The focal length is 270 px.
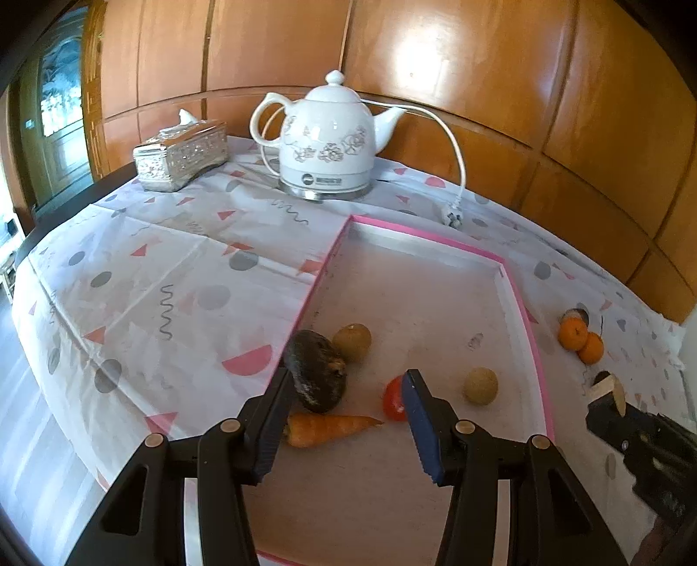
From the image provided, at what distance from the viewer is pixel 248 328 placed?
198mm

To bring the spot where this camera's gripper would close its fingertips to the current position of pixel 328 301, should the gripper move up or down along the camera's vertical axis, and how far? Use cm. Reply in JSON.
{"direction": "up", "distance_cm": 3.6}

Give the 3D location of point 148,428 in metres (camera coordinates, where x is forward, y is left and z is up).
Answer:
(0.125, 0.129, -0.082)

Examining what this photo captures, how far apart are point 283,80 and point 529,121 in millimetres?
485

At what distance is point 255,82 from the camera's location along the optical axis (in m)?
0.41

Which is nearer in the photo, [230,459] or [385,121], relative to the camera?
[230,459]

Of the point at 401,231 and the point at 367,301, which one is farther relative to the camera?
the point at 401,231

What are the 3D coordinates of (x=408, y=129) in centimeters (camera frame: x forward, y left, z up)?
(40.4, -11.4, 31.7)

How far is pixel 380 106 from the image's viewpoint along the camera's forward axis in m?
0.39

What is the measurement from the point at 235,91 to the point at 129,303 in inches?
21.91

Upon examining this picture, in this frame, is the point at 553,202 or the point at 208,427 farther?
the point at 553,202

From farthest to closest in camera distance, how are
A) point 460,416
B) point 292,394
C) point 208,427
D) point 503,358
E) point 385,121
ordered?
point 385,121 > point 503,358 > point 460,416 > point 208,427 > point 292,394

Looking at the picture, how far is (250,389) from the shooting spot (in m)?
0.16

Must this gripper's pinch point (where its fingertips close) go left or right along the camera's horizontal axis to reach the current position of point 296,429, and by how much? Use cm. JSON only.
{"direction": "left", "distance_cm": 2.6}

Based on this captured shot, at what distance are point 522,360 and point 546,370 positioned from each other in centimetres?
5.4

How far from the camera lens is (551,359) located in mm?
217

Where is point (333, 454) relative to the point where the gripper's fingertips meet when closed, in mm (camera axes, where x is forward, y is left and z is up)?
(8, 7, -54)

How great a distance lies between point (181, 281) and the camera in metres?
0.22

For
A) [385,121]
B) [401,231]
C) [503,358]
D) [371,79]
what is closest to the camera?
[503,358]

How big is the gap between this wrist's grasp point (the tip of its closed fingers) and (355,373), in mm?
51

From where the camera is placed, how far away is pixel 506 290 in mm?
245

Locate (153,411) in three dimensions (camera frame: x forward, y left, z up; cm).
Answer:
(13.4, 12.9, -7.2)

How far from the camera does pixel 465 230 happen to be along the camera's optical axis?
1.203ft

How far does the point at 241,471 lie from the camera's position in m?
0.06

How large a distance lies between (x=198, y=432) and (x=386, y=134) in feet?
1.38

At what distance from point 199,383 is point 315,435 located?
0.09 metres

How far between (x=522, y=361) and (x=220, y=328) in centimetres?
25.2
